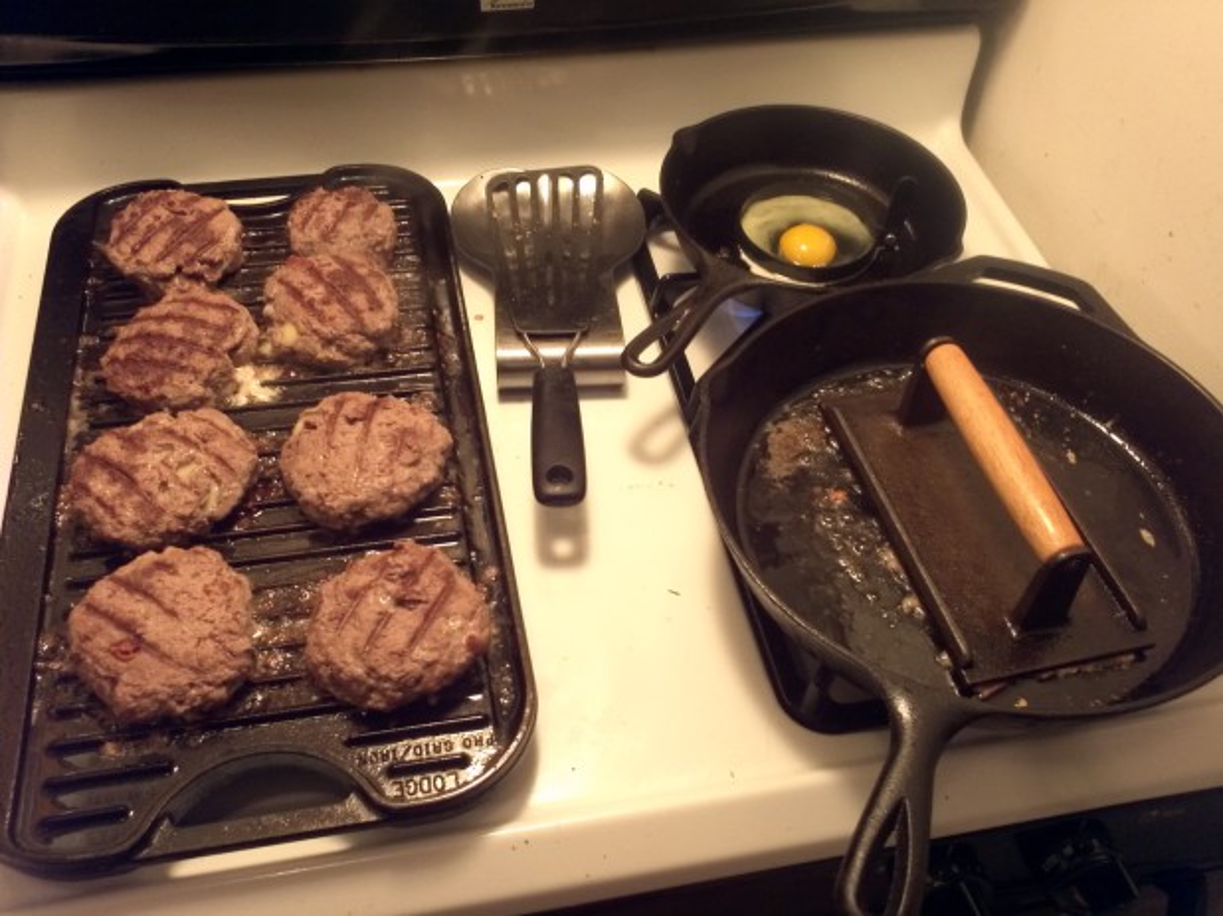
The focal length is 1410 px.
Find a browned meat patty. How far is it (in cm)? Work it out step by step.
Position in the image: (161, 477)
Edge pixels: (70, 507), (254, 448)
Size in pixels = √((254 - 70)² + (507 - 448)²) = 193 px
Physical size ≈ 10.9 cm
Depth = focal length × physical size / size in pixels = 1410 × 10.9 / 193 = 79.6 cm
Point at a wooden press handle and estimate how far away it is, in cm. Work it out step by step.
Position in the image: (1002, 454)
Edge pixels: (935, 347), (1063, 552)
Size in pixels = √((1063 - 935)² + (552 - 347)²) = 242 px
Physical size ≈ 13.0 cm
Depth = focal length × physical size / size in pixels = 1410 × 13.0 / 242 = 75.7 cm
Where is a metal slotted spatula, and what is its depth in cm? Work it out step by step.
Position in the image: (551, 289)
Edge pixels: (547, 171), (563, 503)
Size in pixels = √((563 - 547)² + (503 - 171)²) = 332 px
Physical size ≈ 22.0 cm
Depth = focal length × physical size / size in pixels = 1410 × 22.0 / 332 = 93.4 cm
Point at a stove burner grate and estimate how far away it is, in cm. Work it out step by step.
Position in the image: (776, 649)
Edge pixels: (642, 194), (832, 732)
Size in pixels = √((832 - 642)² + (732 - 194)²) = 571 px
Physical size ≈ 31.1 cm
Depth = focal length × physical size / size in pixels = 1410 × 31.1 / 571 = 76.8 cm
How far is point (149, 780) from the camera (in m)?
0.713
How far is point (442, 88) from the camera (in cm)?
98.2
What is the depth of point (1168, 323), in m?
0.915
